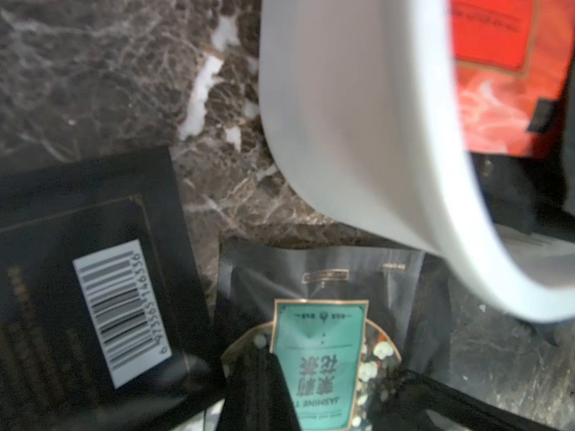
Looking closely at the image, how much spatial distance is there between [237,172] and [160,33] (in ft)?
0.139

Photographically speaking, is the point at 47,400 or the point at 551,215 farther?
the point at 551,215

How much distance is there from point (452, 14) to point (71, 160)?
98 mm

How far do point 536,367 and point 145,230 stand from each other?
0.958 ft

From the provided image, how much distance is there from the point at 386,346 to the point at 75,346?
110 millimetres

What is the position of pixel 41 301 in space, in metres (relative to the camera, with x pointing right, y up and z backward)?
(-0.060, -0.020, -0.062)

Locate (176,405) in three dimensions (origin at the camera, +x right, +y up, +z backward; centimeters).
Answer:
(-3.5, -5.5, -8.3)

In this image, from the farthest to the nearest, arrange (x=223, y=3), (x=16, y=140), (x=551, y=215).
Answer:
(x=551, y=215), (x=223, y=3), (x=16, y=140)

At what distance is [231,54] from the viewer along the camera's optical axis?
8.4cm

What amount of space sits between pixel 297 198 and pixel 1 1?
0.299 feet

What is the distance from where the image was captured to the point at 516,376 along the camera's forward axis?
21.2 centimetres

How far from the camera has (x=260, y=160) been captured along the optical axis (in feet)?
0.305

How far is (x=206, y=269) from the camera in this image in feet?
0.283

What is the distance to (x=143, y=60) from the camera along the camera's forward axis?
72 mm

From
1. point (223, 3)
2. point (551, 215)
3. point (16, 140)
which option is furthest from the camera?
point (551, 215)

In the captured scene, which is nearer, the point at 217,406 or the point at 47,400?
the point at 47,400

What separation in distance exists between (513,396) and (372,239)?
188 mm

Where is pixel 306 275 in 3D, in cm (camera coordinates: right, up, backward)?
(0.6, -2.0, -10.0)

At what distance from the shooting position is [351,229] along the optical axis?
11.7 cm

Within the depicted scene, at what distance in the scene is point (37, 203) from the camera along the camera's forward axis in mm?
61

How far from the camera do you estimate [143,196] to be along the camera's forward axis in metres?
0.073

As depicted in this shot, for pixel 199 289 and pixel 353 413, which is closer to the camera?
pixel 199 289

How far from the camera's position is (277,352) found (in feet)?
0.320
